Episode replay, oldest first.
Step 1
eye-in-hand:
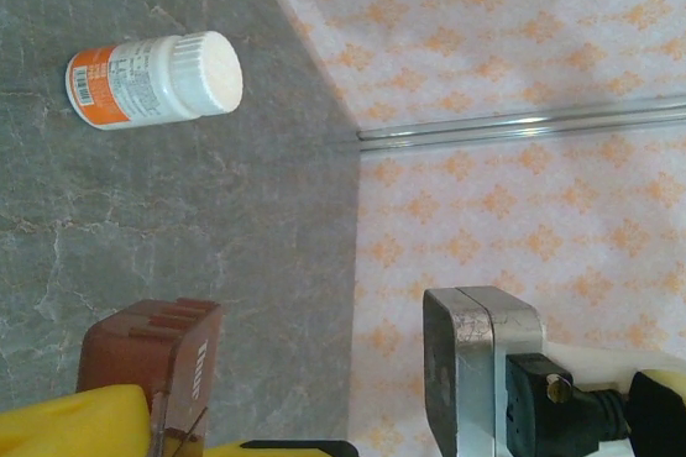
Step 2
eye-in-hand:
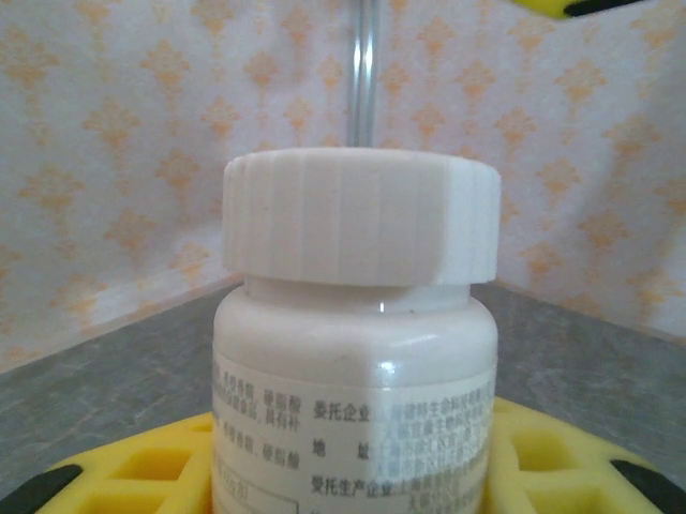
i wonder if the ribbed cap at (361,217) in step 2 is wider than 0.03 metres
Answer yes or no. no
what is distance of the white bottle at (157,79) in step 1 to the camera Its depth is about 0.239 metres.
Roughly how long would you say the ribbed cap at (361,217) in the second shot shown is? Maybe 0.039 metres.
